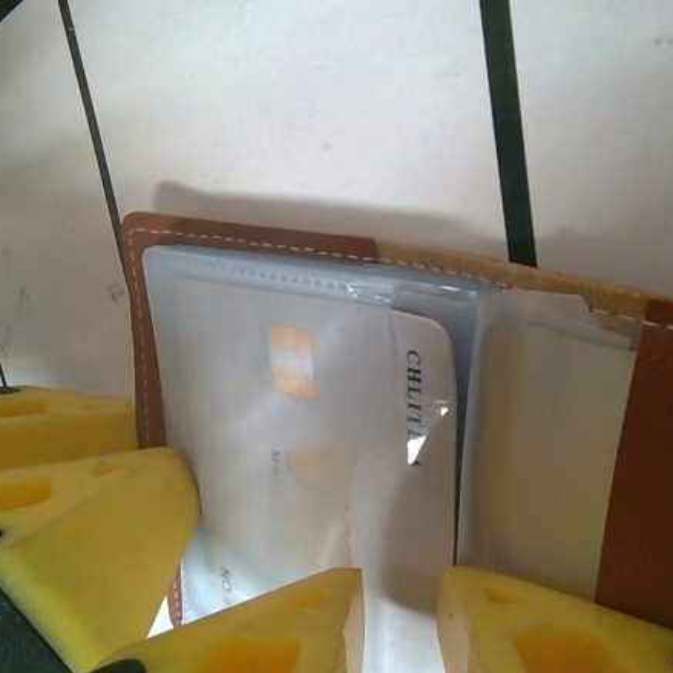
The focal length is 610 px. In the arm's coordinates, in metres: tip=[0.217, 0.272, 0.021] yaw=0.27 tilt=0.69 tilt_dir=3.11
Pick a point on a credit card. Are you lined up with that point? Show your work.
Credit card: pixel (319, 445)
Where the gripper would land if it went straight down: (410, 595)
Offset right in the image: about -0.017 m
Offset up in the image: about 0.021 m
Image right, in the arm's axes = (cos(yaw), sin(yaw)) = (cos(0.27), sin(0.27)) = (0.964, 0.267)
Image up, in the arm's axes = (-sin(yaw), cos(yaw)) = (-0.267, 0.964)
Move = offset right * image right + offset up * image up = -0.017 * (0.964, 0.267) + 0.021 * (-0.267, 0.964) = (-0.022, 0.016) m
New position = tip + move = (0.217, 0.272) + (-0.022, 0.016) = (0.195, 0.288) m
Length of the move = sqrt((-0.022)^2 + 0.016^2) = 0.027 m
Lined up (within 0.02 m)? 0.027 >= 0.02, so no
